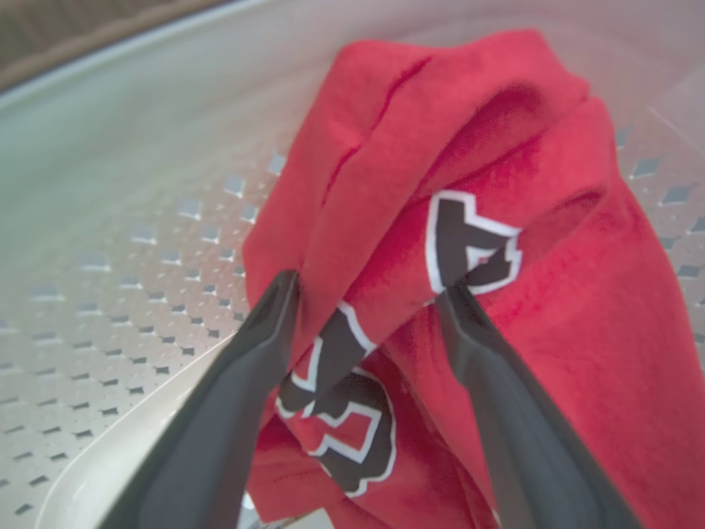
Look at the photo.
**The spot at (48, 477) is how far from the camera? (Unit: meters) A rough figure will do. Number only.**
0.14

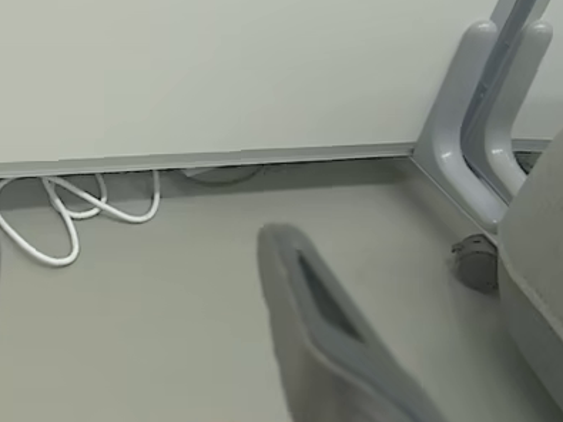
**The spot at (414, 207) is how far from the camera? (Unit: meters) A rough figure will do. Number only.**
0.94

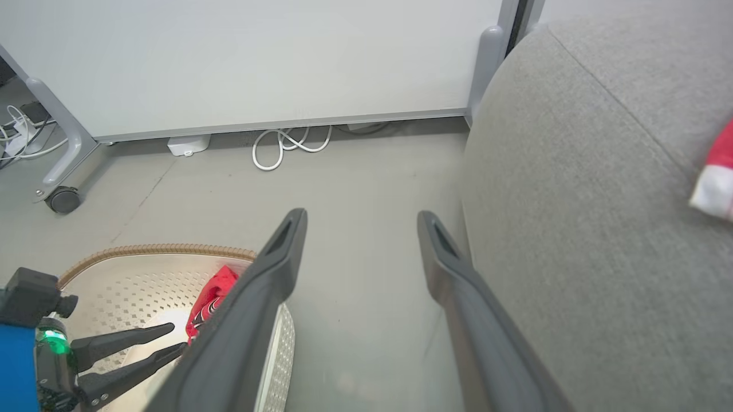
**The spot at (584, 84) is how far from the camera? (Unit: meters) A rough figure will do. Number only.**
0.18

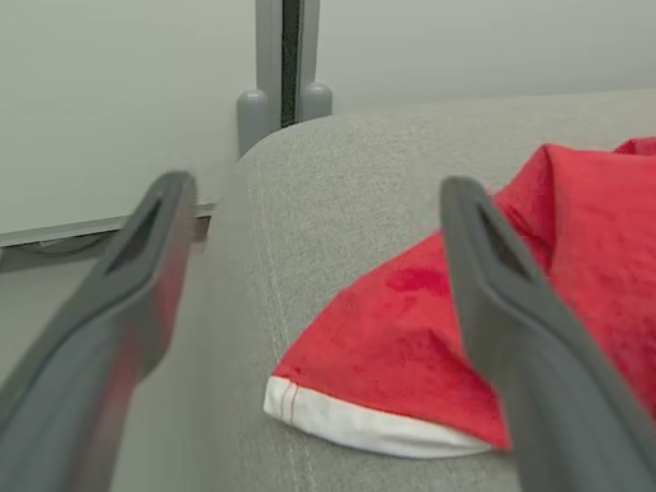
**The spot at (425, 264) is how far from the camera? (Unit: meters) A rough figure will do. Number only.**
0.31

